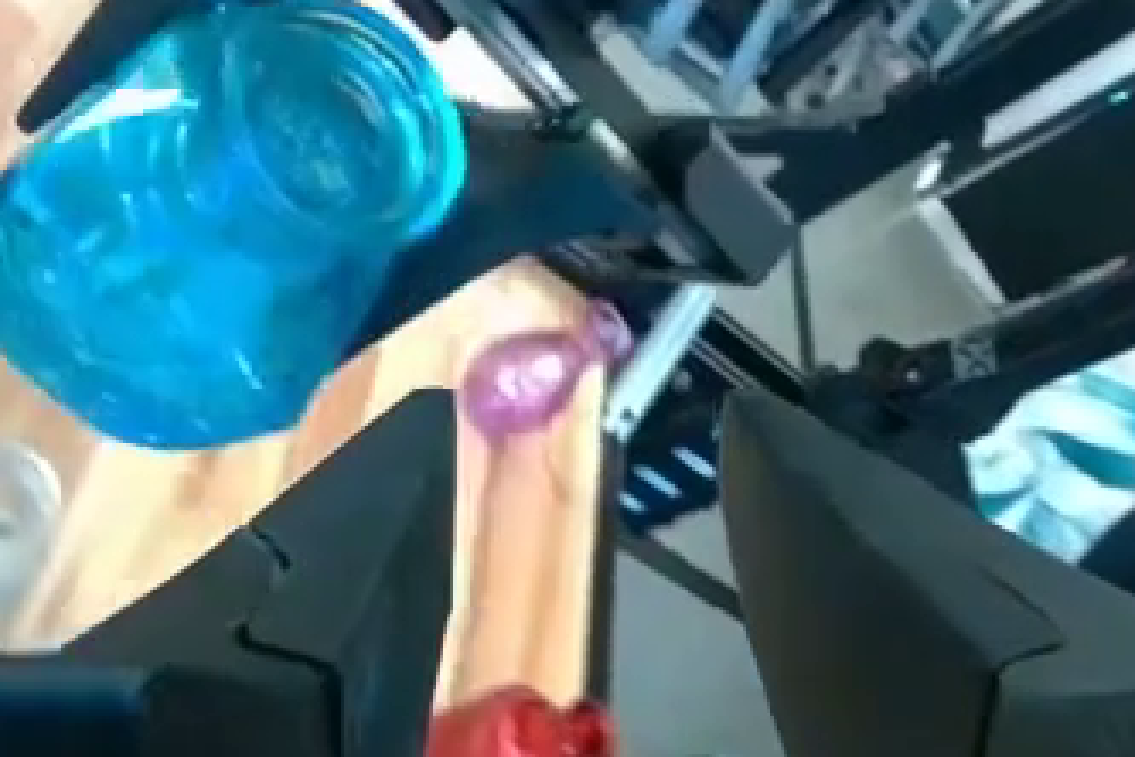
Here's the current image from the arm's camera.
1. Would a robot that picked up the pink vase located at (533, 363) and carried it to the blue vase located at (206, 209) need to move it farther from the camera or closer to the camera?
closer
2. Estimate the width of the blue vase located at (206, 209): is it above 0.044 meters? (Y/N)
Y.
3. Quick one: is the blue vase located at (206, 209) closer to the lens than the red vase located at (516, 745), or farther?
closer
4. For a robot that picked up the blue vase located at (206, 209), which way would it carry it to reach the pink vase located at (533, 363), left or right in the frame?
right
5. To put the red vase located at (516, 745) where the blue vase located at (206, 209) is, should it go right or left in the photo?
left
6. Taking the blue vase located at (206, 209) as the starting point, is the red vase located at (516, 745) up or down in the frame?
down
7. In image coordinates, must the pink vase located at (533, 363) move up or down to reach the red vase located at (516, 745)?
down
